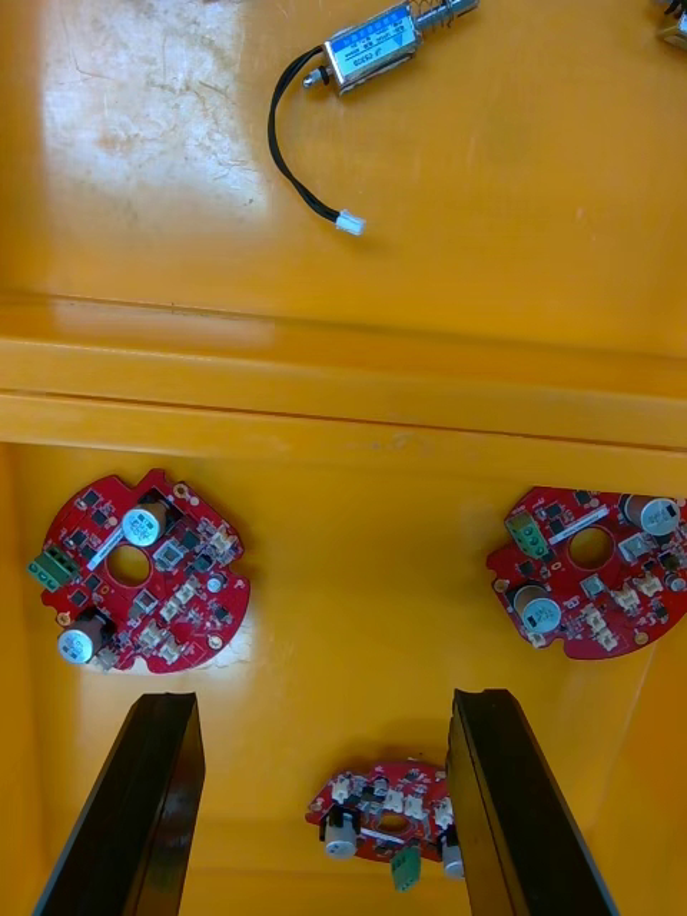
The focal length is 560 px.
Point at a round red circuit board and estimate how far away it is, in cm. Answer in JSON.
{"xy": [394, 806], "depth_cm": 27.5}
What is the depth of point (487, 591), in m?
0.258
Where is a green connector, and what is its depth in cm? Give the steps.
Location: (523, 530)
Edges: (516, 516), (540, 558)
Span in pixels = sqrt((540 - 516)^2 + (558 - 516)^2) = 48 px
True span ≈ 2.1 cm
Distance = focal length * true span / span in pixels = 560 * 2.1 / 48 = 24.5 cm
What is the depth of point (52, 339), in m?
0.155
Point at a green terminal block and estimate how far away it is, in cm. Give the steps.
Location: (50, 567)
Edges: (40, 555), (67, 582)
Span in pixels = sqrt((67 - 40)^2 + (582 - 555)^2) = 38 px
True span ≈ 1.6 cm
Distance = focal length * true span / span in pixels = 560 * 1.6 / 38 = 23.6 cm
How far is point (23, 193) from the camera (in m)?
0.201
